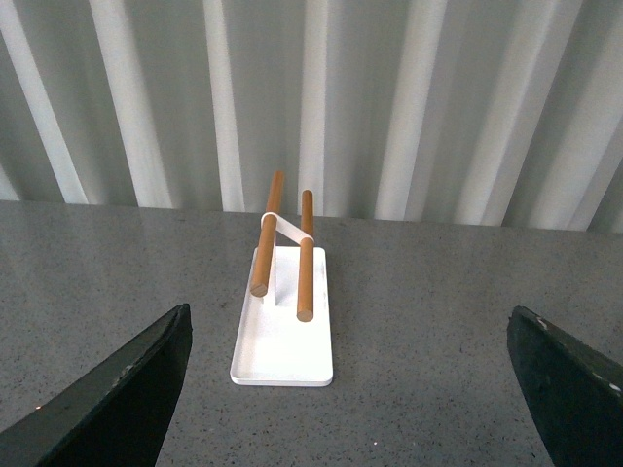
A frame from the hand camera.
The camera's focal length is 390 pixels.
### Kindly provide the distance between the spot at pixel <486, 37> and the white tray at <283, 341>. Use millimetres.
That's roughly 518 millimetres.

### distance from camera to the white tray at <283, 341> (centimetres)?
Approximately 44.5 centimetres.

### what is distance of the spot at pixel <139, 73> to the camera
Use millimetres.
About 584 millimetres from the camera.

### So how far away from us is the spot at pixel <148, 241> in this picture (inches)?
Looks like 24.4 inches.

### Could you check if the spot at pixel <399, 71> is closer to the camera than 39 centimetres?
nope

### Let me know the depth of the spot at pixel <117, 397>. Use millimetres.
I'd estimate 67 millimetres.

